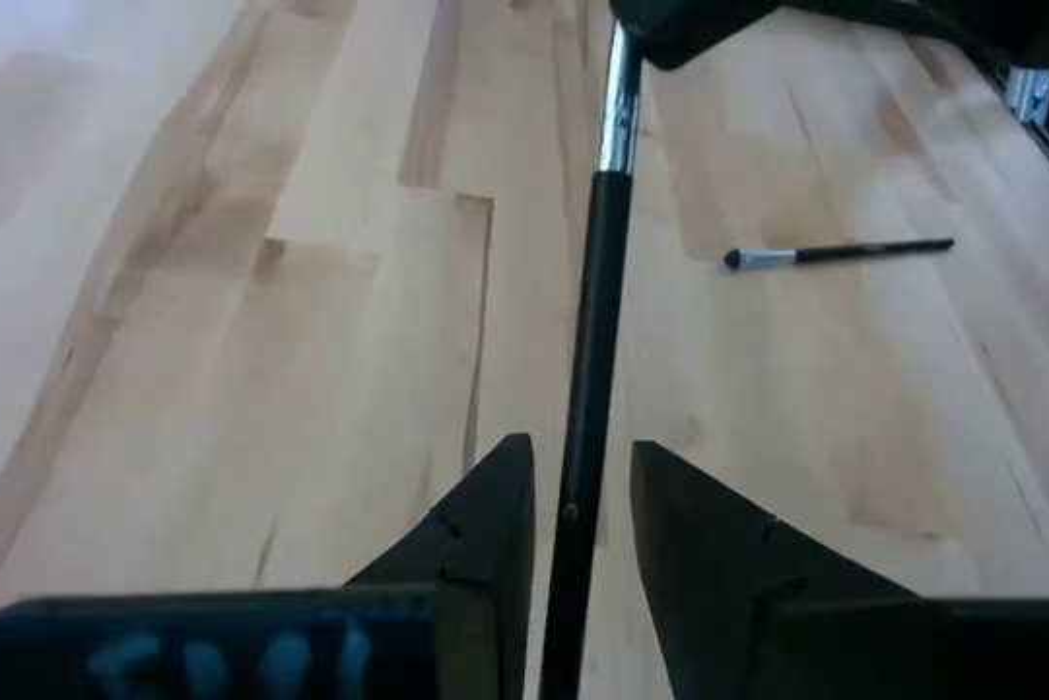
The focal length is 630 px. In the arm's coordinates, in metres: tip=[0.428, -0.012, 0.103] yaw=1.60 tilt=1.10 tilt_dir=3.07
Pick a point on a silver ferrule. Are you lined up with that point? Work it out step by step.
Silver ferrule: at (620, 104)
Where the gripper would land if lowered vertically: (513, 634)
Error right in the image ≈ -0.007 m (as if seen from straight overhead; perspective puts the point's pixel right of the landing spot)
Error up in the image ≈ 0.027 m
Image right, in the arm's axes = (cos(yaw), sin(yaw)) = (cos(1.60), sin(1.60)) = (-0.029, 1.000)
Image up, in the arm's axes = (-sin(yaw), cos(yaw)) = (-1.000, -0.029)
Move = error right × image right + error up × image up = -0.007 × (-0.029, 1.000) + 0.027 × (-1.000, -0.029) = (-0.027, -0.008) m
Target = tip + move = (0.428, -0.012) + (-0.027, -0.008) = (0.401, -0.020) m
Length of the move = √((-0.027)² + (-0.008)²) = 0.028 m
Lined up (within 0.02 m)? 0.028 ≥ 0.02, so no
